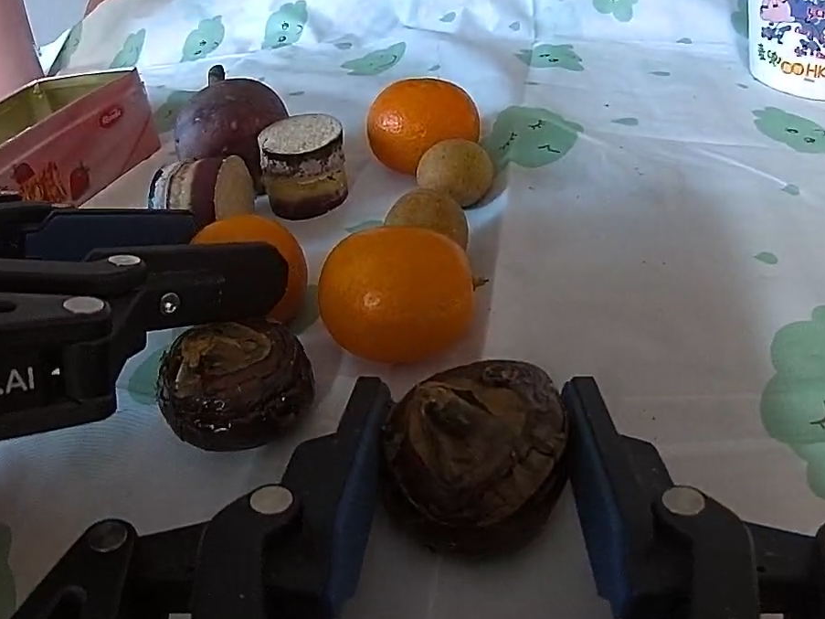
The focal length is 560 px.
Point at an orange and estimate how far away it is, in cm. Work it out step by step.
Location: (396, 289)
Endpoints: (317, 295), (472, 295)
Size in the image = 472 - 317 = 155 px
True size ≈ 3.9 cm
Depth = focal length * true size / size in the image = 560 * 3.9 / 155 = 14.1 cm
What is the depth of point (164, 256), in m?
0.110
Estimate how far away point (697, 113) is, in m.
0.275
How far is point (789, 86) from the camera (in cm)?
31.4
